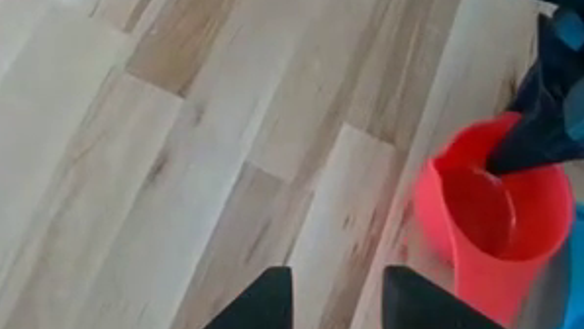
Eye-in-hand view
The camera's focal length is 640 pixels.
> the depth at the spot at (153, 2)?
A) 0.785m
B) 0.374m
C) 0.178m
D) 1.647m
B
> camera to the spot at (392, 155) distance pls
A) 0.254m
B) 0.381m
B
> Can you tell how far the spot at (236, 279) is from the camera?
A) 0.333m
B) 0.036m
C) 0.159m
D) 0.076m
A
> Can you measure the spot at (57, 140) to the spot at (236, 279)?
A) 0.202m
B) 0.119m
B
